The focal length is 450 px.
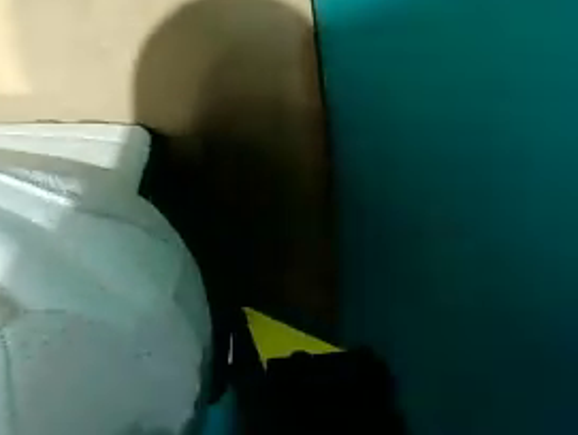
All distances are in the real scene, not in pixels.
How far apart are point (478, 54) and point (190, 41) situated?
10.2 cm

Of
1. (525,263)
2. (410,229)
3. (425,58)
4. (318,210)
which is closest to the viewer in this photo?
(525,263)

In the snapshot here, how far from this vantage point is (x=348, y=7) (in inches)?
4.75

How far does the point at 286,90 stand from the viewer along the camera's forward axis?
15.4 cm

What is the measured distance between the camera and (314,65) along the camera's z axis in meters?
0.15

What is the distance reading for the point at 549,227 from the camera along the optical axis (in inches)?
2.46

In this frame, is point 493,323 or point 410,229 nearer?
point 493,323

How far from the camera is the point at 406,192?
0.367 feet

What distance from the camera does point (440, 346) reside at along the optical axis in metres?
0.10

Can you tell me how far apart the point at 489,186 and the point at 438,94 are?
0.076 feet

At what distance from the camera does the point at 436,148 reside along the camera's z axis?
9.4cm

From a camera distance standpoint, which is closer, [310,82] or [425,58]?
[425,58]

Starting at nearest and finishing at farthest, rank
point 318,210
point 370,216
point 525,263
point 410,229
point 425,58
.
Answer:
point 525,263
point 425,58
point 410,229
point 370,216
point 318,210

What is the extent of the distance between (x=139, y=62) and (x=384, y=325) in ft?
0.38

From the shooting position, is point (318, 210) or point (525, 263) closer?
point (525, 263)

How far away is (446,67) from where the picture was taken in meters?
0.08

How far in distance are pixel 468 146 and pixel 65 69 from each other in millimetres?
128

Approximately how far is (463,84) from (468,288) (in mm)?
40

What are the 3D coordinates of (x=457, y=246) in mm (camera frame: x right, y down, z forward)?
(36, 7, 92)

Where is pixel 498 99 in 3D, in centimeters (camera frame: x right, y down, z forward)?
(3.7, -1.8, 7.0)

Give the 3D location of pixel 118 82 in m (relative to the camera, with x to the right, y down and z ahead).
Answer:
(-0.057, -0.046, 0.140)

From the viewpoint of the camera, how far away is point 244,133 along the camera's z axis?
15.5cm

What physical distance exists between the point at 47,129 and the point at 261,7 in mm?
83
